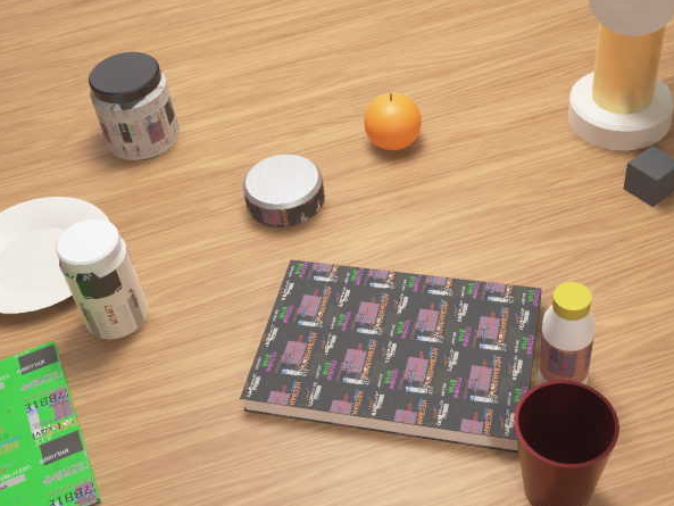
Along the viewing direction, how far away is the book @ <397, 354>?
865 millimetres
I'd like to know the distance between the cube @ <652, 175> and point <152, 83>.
537 millimetres
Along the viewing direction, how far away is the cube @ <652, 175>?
963 millimetres
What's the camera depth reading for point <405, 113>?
1045 millimetres
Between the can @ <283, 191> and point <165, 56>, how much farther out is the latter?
251 millimetres
